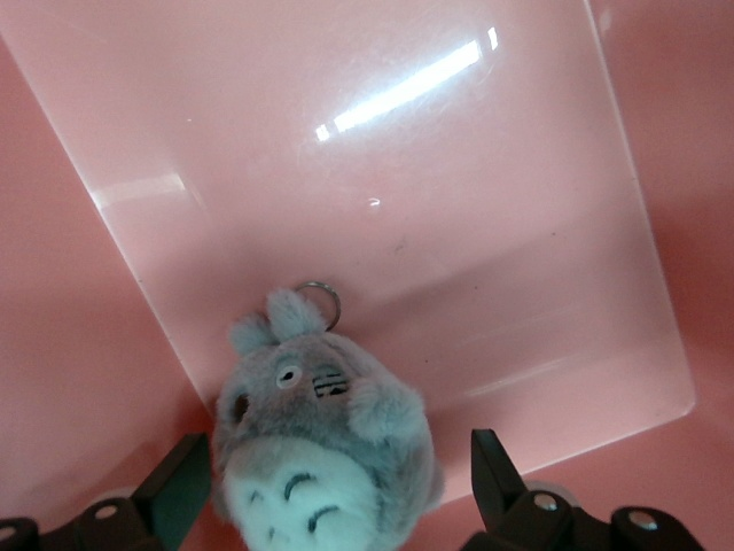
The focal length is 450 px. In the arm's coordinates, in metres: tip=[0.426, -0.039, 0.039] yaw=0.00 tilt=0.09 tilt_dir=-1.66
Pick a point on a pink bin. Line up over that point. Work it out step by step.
Pink bin: at (460, 207)
Where the gripper would land: (340, 439)
Gap right in the image ~ 0.051 m
Gap up in the image ~ 0.082 m
Image right, in the arm's axes = (cos(yaw), sin(yaw)) = (cos(0.00), sin(0.00)) = (1.000, 0.000)
Image up, in the arm's axes = (-sin(yaw), cos(yaw)) = (0.000, 1.000)
Move = gap right * image right + gap up * image up = 0.051 * (1.000, 0.000) + 0.082 * (0.000, 1.000) = (0.051, 0.082) m
Goal = tip + move = (0.426, -0.039) + (0.051, 0.082) = (0.477, 0.043) m
Length of the move = sqrt(0.051**2 + 0.082**2) = 0.097 m
Lined up before the move (within 0.02 m)? 0.097 >= 0.02, so no
